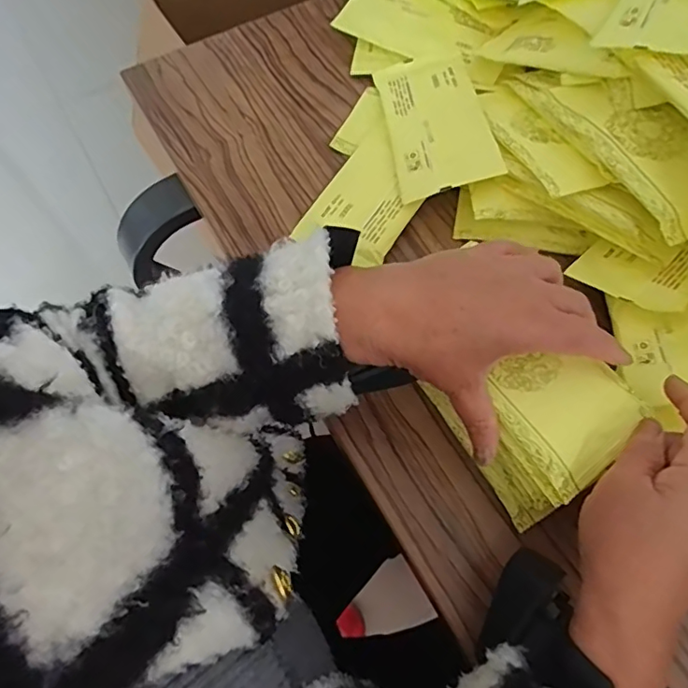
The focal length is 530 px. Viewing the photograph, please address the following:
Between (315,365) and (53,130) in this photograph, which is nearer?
(315,365)

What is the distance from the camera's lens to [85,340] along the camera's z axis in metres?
0.31

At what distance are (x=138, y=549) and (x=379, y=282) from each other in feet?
0.57

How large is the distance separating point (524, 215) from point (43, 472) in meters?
0.39

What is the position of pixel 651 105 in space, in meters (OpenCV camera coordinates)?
(0.234, -0.182, 0.408)

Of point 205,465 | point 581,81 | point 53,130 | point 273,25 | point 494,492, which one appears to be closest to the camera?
point 205,465

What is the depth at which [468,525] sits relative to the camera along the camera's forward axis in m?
0.37

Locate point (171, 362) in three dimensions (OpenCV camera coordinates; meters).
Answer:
(-0.096, 0.010, 0.297)

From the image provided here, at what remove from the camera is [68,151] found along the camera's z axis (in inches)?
76.42

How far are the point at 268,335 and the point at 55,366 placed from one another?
0.11 m

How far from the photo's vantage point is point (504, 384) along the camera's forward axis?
0.33 m

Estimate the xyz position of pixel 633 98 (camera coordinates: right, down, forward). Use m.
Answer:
(0.223, -0.189, 0.412)

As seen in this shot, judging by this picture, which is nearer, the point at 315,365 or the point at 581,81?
the point at 315,365

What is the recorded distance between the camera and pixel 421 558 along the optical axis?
0.36 meters

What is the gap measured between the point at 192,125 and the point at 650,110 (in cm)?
39.3

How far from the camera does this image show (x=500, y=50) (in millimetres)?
502

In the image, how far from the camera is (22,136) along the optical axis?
1883 millimetres

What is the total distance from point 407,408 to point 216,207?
0.24 meters

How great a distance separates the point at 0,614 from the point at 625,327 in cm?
40.5

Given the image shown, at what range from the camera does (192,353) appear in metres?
0.30

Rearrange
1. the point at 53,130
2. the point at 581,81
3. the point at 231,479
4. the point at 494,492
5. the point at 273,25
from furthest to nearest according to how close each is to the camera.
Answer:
the point at 53,130 > the point at 273,25 > the point at 581,81 > the point at 494,492 > the point at 231,479

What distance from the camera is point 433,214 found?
0.47 m

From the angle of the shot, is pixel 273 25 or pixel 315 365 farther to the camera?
pixel 273 25
